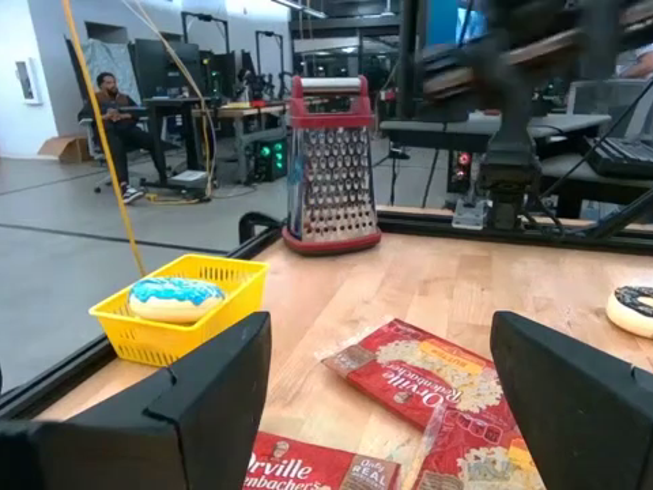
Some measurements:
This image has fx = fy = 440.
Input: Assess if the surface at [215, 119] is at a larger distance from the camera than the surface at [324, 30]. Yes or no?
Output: no
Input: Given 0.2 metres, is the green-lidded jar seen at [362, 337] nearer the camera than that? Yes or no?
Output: I don't see the green-lidded jar anywhere in the frame.
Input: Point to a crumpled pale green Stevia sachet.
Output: There isn't a crumpled pale green Stevia sachet in this view.
